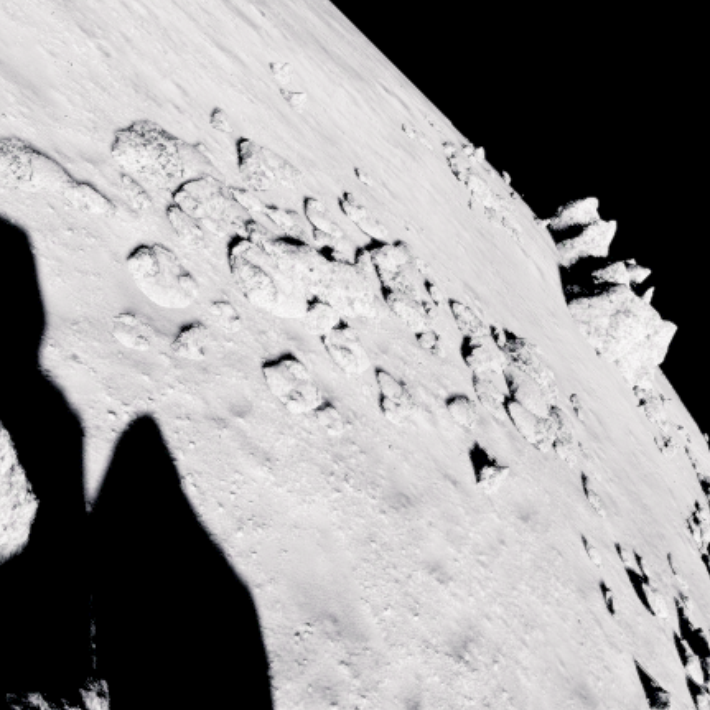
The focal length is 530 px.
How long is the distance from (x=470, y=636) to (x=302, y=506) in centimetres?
339

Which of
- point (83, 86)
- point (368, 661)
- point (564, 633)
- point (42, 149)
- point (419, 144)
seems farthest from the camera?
point (419, 144)

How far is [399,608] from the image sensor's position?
22.3 ft

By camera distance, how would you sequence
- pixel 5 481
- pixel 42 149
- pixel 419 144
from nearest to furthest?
pixel 5 481
pixel 42 149
pixel 419 144

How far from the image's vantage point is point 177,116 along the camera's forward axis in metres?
9.91

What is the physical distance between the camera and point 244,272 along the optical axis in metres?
8.12

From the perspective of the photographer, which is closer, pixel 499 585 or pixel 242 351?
pixel 242 351

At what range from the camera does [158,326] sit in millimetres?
6517

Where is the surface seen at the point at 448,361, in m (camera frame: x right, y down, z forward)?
(2.10, 0.21, 12.34)

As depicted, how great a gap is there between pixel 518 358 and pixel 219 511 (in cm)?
1120

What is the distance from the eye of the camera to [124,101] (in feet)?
29.3

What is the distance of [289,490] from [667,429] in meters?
25.0

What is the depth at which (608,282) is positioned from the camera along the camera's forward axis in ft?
82.3

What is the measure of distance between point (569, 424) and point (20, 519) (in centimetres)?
1509

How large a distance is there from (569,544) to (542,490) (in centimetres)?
129

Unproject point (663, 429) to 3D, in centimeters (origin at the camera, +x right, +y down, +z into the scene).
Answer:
(1419, 360, 2562)

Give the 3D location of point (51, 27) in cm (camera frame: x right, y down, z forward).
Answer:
(-492, -524, 870)

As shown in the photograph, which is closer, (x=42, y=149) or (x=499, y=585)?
(x=42, y=149)

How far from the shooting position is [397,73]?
2590 cm

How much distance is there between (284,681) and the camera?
16.3 feet

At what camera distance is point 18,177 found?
6166 millimetres

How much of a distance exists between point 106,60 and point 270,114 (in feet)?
14.2
